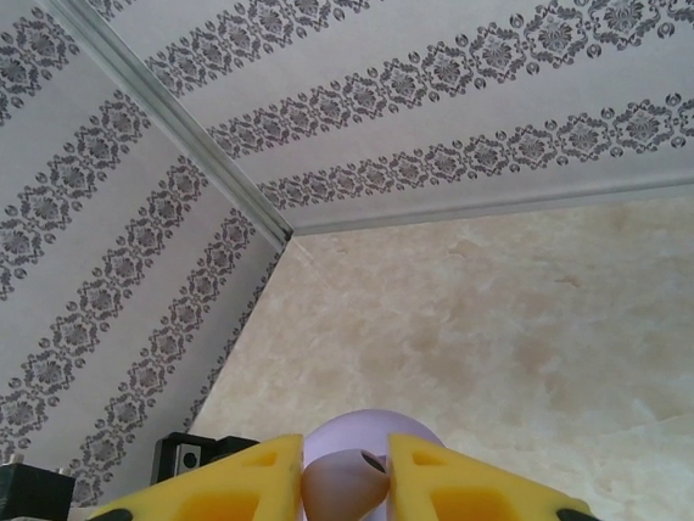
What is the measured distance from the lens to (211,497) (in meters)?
0.070

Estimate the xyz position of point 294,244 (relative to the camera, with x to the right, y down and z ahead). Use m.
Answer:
(-0.099, -0.030, 0.897)

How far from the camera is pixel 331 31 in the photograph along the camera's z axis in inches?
22.73

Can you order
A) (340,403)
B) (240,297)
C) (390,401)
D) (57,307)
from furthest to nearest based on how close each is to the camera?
(240,297), (57,307), (340,403), (390,401)

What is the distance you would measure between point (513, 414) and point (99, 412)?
57.7cm

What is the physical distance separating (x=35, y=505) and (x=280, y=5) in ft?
1.900

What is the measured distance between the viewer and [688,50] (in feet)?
1.482

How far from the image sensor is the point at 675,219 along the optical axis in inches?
20.25

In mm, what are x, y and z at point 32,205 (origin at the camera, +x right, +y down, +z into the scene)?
(-424, -74, 639)

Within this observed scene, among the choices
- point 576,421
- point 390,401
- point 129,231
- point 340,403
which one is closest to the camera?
point 576,421

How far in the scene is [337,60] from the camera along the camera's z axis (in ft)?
1.992

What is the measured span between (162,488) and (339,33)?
59.2 centimetres

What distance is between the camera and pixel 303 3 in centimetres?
56.2

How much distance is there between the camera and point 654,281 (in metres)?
0.484

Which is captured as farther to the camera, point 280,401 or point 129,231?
point 129,231

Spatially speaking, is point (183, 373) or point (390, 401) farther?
point (183, 373)

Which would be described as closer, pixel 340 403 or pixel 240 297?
pixel 340 403

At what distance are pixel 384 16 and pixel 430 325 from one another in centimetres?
36.5

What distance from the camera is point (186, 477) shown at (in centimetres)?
7.1

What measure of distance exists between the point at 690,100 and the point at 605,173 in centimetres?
12.1

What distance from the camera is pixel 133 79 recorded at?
2.430ft

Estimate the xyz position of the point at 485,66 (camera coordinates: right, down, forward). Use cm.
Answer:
(15.4, -21.6, 54.0)

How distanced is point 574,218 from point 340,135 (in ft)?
1.114
